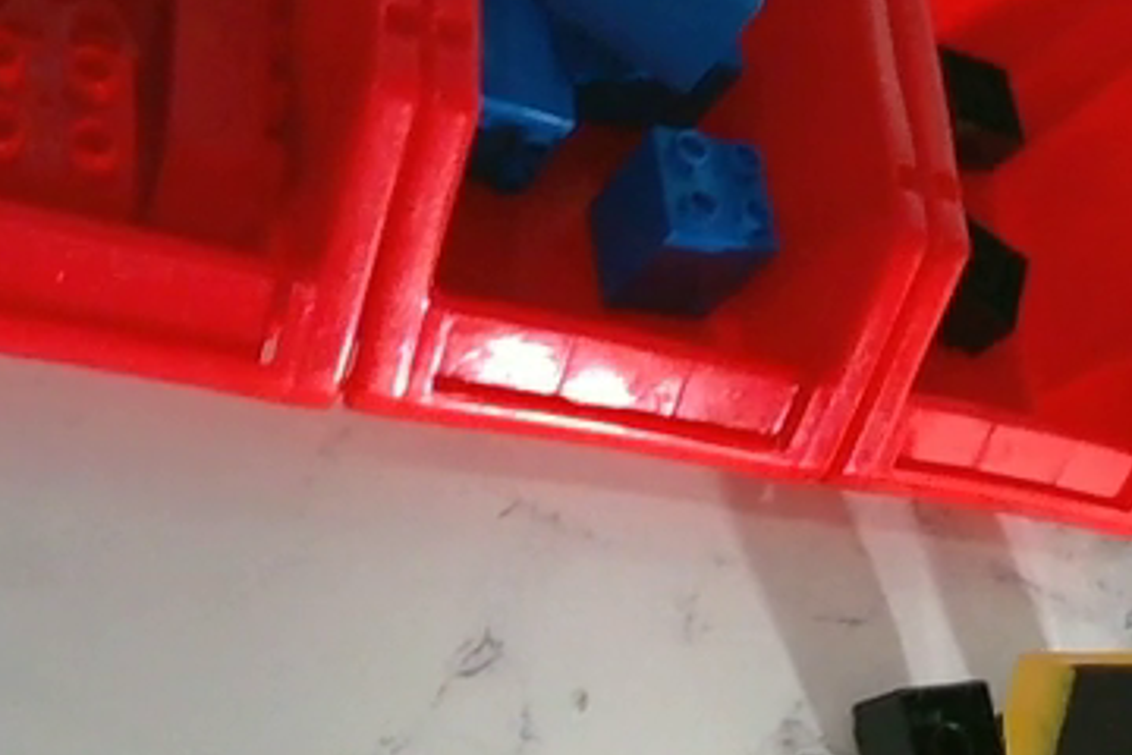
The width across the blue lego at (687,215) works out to 2 inches.
